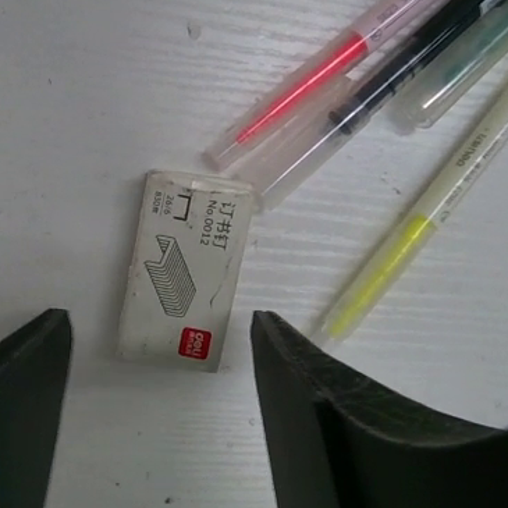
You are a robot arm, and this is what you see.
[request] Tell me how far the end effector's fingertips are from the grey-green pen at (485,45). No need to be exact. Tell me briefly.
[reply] My estimate: 5 in.
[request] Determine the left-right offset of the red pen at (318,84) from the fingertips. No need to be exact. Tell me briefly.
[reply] It's 2 in right.
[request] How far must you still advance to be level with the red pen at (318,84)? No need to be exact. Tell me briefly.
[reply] 2 in.
